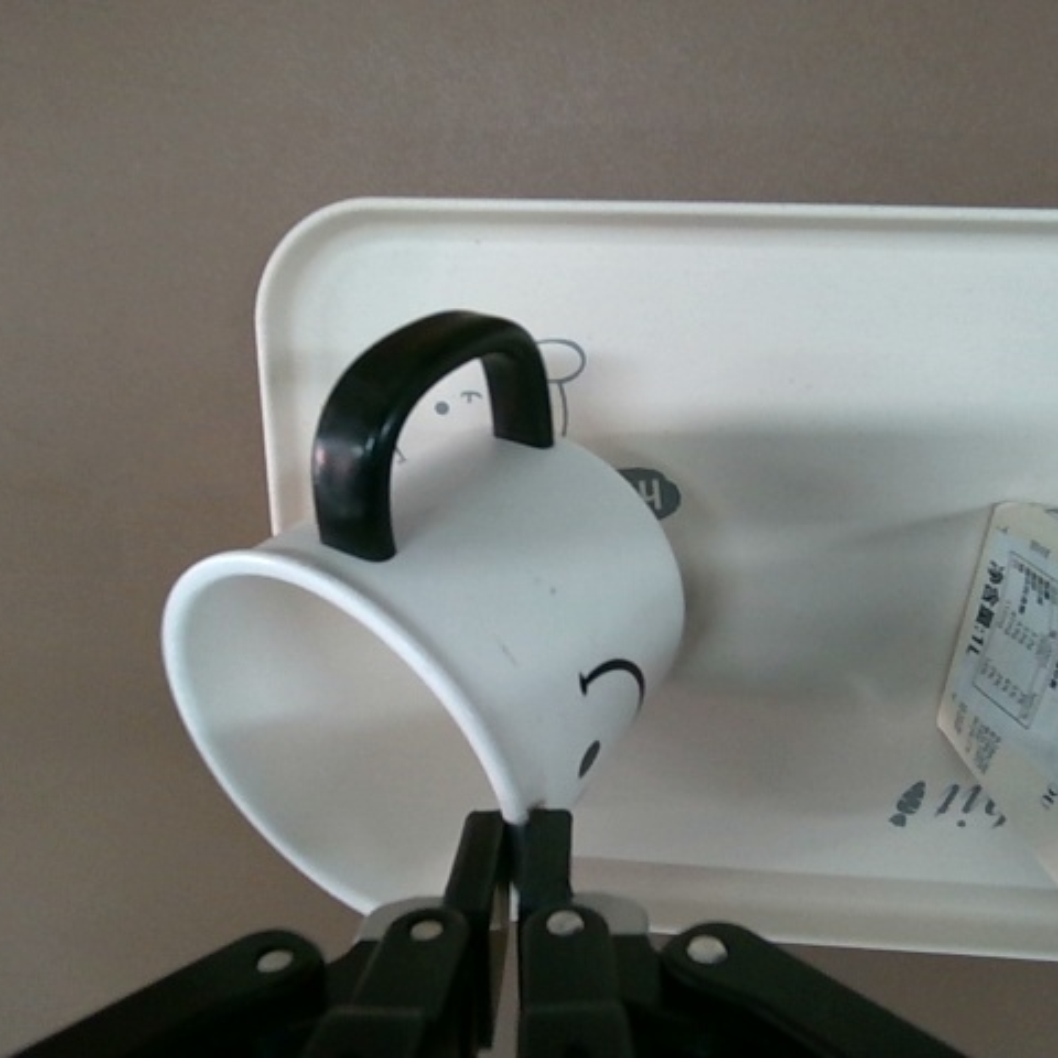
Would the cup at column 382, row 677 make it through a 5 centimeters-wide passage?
No.
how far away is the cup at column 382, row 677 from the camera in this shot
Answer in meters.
0.21 meters.
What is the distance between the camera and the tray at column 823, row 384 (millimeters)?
232 millimeters.
